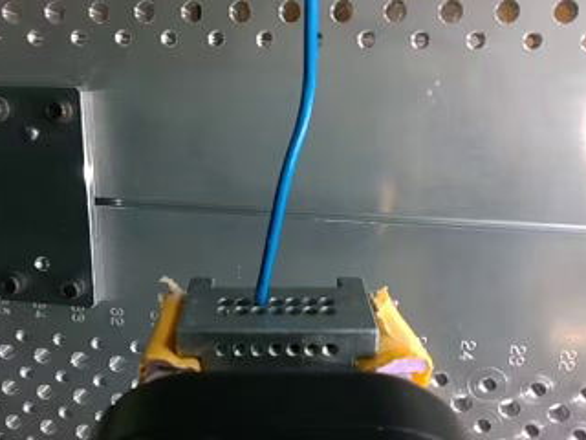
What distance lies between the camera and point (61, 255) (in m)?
0.25

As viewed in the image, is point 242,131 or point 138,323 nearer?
point 242,131

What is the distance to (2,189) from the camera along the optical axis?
0.813 feet

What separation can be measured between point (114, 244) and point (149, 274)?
0.02 meters

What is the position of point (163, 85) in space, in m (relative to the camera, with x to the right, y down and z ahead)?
(-0.054, -0.057, 0.231)

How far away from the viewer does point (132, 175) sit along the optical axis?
242mm

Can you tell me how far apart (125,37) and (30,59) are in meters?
0.04

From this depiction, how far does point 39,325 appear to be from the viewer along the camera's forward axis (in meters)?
0.27

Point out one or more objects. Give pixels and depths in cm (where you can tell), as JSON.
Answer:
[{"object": "blue cable", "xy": [288, 175]}, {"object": "dark bolted plate", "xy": [33, 193], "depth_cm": 24.6}]

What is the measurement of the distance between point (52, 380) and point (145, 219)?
0.332 feet

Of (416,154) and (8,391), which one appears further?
(8,391)

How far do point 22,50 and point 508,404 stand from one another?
0.26 meters

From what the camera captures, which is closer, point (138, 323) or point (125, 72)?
point (125, 72)

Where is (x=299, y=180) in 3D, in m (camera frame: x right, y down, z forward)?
(0.003, -0.017, 0.233)

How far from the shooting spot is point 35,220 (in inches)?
9.79

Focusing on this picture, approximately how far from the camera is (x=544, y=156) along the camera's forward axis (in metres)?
0.22

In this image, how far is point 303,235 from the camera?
23.8 centimetres

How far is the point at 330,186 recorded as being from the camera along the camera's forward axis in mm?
231
